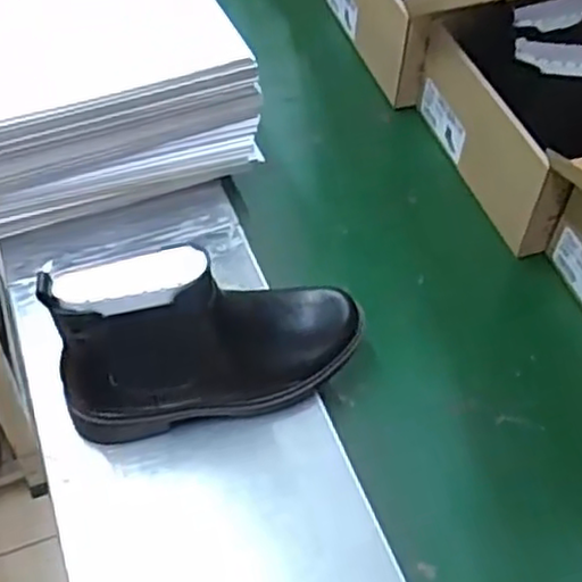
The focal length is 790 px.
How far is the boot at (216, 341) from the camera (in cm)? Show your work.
Endpoints: (59, 363), (359, 307)
Physical span ≈ 24.0 cm
Span in pixels = √((359 − 59)² + (363 − 307)²) = 305 px
Distance = focal length × physical span / span in pixels = 790 × 24.0 / 305 = 62.2 cm
